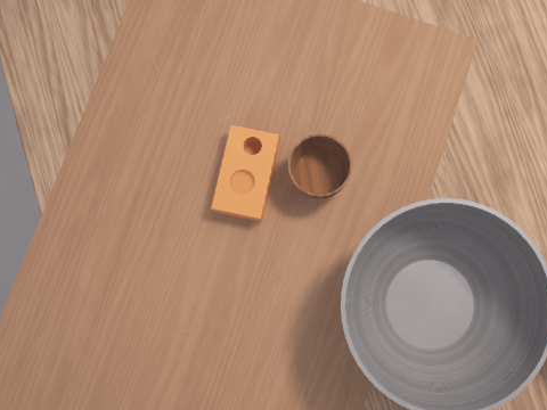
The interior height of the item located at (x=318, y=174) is 3.0 centimeters.
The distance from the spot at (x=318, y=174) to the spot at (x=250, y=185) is 5.4 centimeters.
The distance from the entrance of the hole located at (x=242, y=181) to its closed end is 0.4 centimeters.
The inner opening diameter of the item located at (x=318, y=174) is 4.4 centimeters.
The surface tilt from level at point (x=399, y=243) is 47°.
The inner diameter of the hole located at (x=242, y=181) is 1.9 centimeters.
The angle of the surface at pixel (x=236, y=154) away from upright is 90°.
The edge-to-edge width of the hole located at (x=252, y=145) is 1.4 centimeters.
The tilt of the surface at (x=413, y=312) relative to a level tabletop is 0°.
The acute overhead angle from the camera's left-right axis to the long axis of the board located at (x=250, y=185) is 78°.
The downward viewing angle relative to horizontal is 81°.
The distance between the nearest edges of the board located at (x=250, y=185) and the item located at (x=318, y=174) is 1.3 centimeters.
